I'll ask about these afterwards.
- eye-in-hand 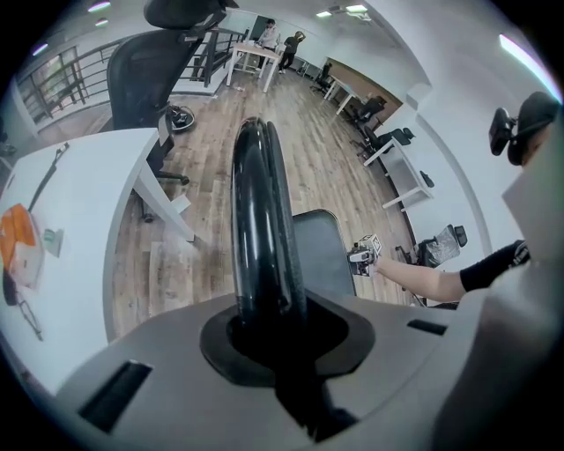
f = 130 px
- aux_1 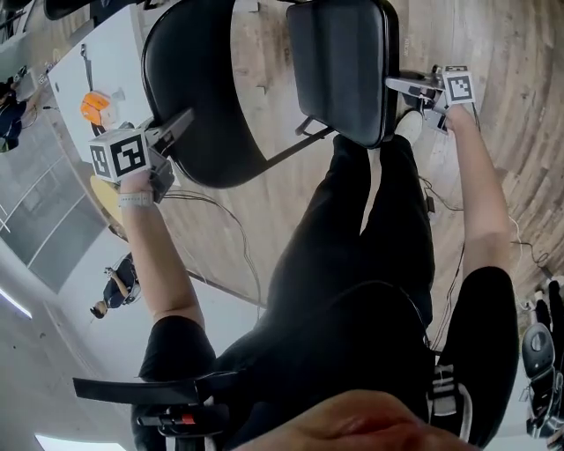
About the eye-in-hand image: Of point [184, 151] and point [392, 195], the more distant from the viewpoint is point [392, 195].
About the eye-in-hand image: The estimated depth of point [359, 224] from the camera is 4.9 feet.
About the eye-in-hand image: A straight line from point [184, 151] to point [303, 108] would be 8.2 feet long.
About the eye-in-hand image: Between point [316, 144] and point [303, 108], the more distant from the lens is point [303, 108].
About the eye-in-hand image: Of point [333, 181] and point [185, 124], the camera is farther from point [333, 181].
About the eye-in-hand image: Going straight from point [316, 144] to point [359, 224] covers 4.3 feet.
